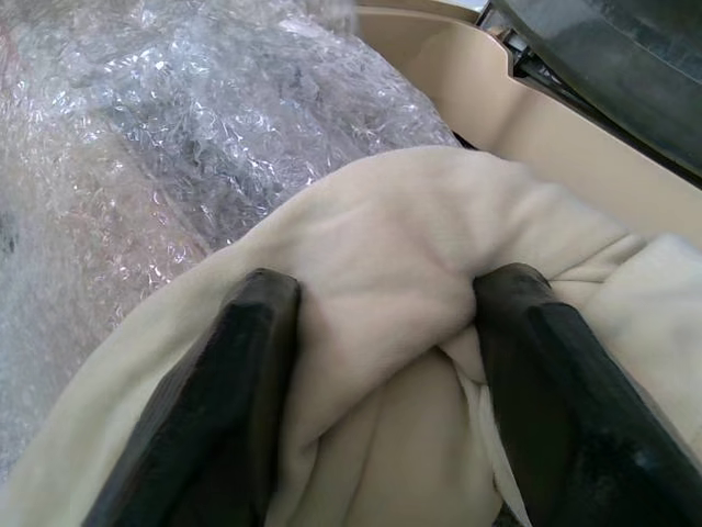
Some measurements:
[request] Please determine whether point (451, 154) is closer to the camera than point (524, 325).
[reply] No
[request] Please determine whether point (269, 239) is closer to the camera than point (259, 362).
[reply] No
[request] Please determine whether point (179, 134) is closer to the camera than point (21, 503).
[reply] No
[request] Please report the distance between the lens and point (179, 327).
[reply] Approximately 0.09 meters
